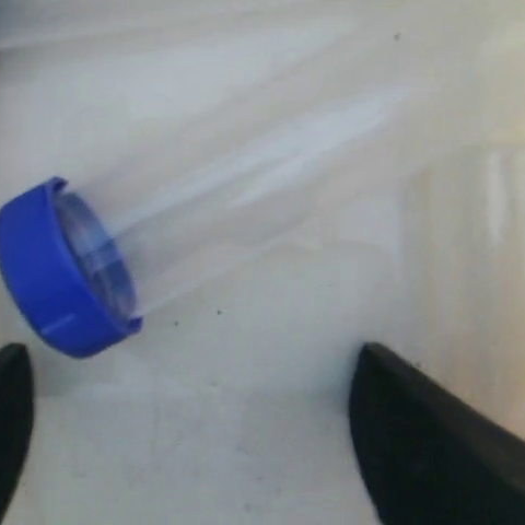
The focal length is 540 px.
quick check: the blue cap at pixel (x=65, y=303) left or right of the tool tip
Confirmed: left.
In the image, to point at the blue cap at pixel (x=65, y=303), up or down for the end effector?
Nudge it up.
At what distance from the camera does the blue cap at pixel (x=65, y=303) appear?
Depth: 9.0 cm.
